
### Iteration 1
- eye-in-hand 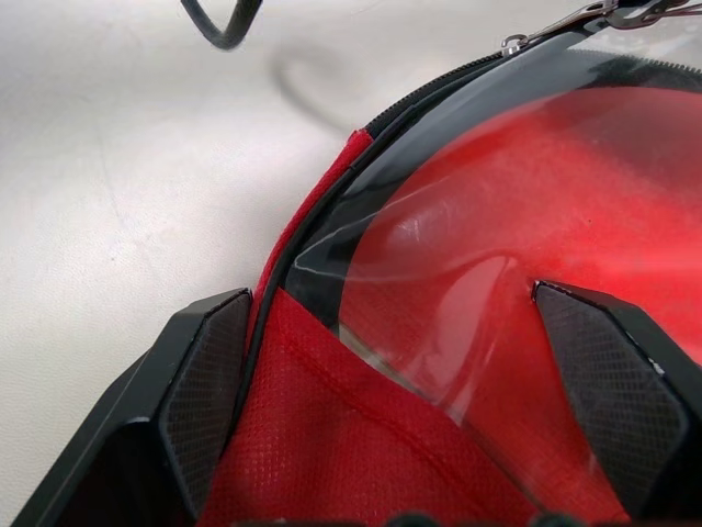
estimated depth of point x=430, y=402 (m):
0.094
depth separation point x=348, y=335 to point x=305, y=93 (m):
0.043

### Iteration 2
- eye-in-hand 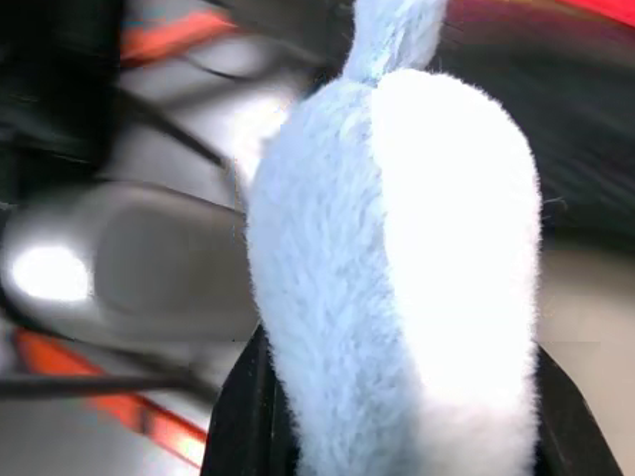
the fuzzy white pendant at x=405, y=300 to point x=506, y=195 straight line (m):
0.018
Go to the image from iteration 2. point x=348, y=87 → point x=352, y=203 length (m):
0.017
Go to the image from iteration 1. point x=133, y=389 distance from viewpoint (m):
0.063
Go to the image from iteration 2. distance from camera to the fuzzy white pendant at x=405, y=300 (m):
0.060
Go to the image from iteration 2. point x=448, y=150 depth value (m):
0.064
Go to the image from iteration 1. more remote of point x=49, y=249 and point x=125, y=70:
point x=125, y=70
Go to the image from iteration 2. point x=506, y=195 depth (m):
0.065
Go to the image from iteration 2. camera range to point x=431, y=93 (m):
0.068
